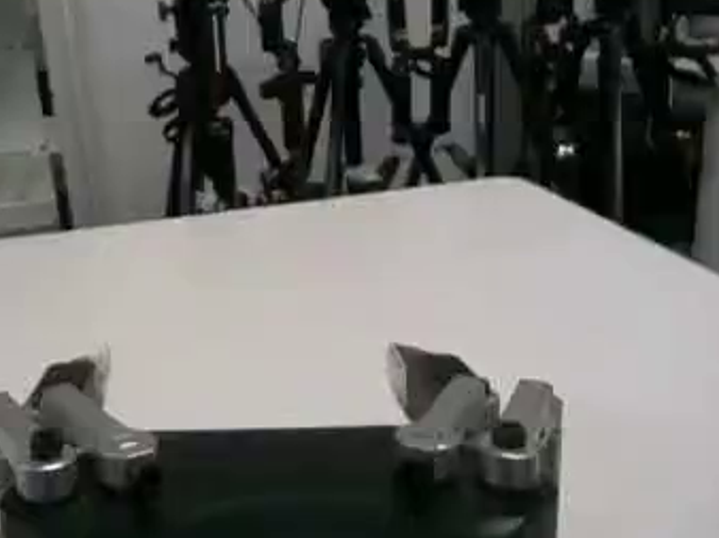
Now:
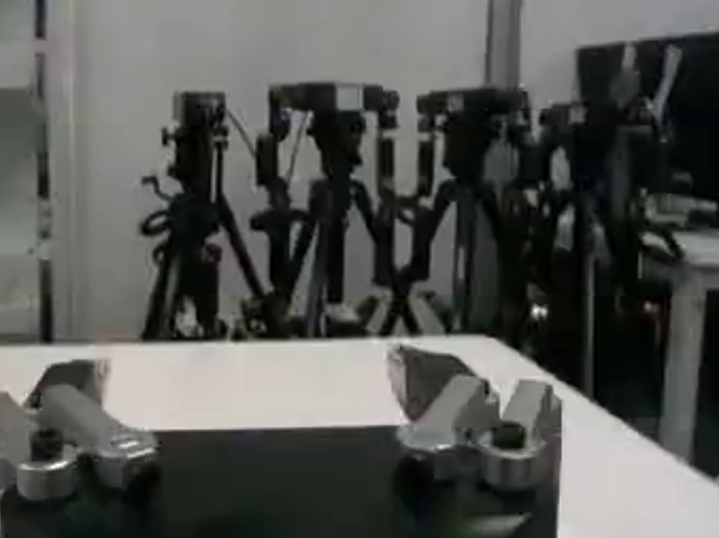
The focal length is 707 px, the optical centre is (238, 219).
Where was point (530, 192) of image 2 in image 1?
[552, 28]
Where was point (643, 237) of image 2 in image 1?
[674, 62]
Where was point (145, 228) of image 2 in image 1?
[154, 109]
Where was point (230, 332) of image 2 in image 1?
[252, 202]
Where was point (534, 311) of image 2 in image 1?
[561, 151]
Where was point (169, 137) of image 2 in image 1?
[167, 10]
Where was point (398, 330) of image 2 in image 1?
[422, 184]
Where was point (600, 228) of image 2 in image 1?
[628, 59]
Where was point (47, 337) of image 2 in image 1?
[67, 225]
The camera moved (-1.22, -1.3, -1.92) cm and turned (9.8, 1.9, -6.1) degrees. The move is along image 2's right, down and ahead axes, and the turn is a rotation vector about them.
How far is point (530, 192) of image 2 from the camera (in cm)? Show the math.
Match in image 1: (552, 28)
Lens distortion: small
Corrected for the turn = (552, 28) rotated by (-9.8, -1.9, 6.1) degrees = (528, 186)
Disparity in y = 186 - 192 = -6 px, too small to triangulate
Estimated depth: about 129.4 cm
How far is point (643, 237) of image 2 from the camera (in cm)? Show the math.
Match in image 1: (674, 62)
Lens distortion: small
Corrected for the turn = (674, 62) rotated by (-9.8, -1.9, 6.1) degrees = (643, 231)
Disparity in y = 231 - 237 = -6 px, too small to triangulate
Estimated depth: about 126.8 cm
